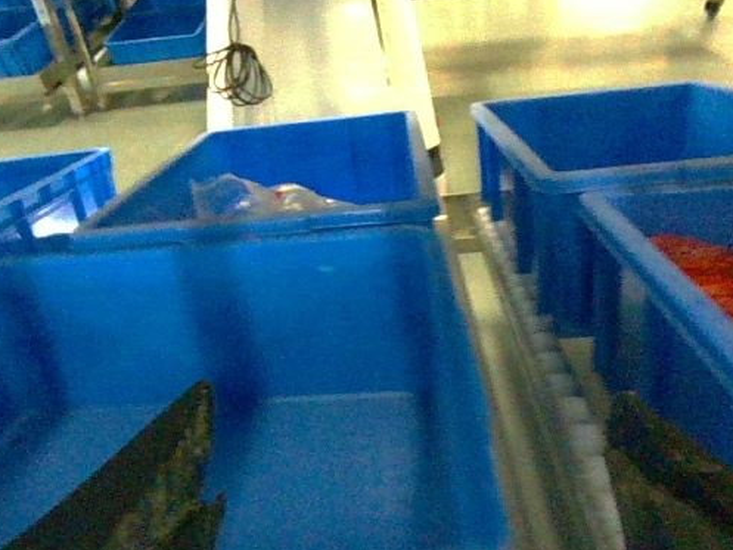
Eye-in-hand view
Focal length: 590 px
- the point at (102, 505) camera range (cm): 7.0
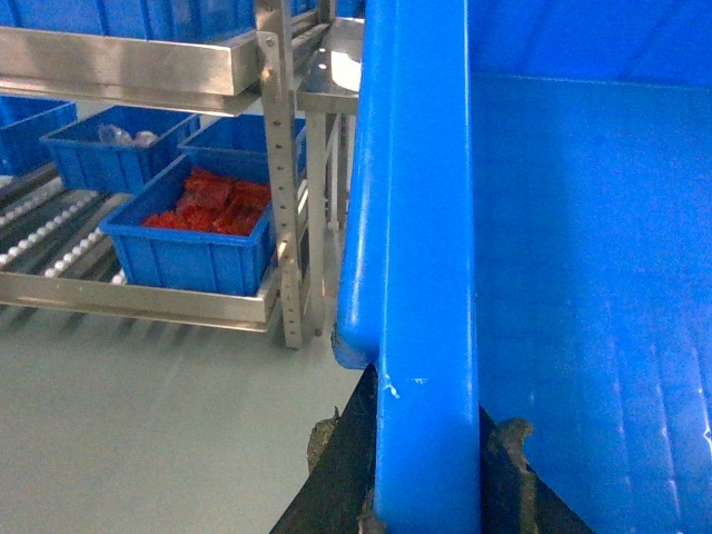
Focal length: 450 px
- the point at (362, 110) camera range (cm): 8.6
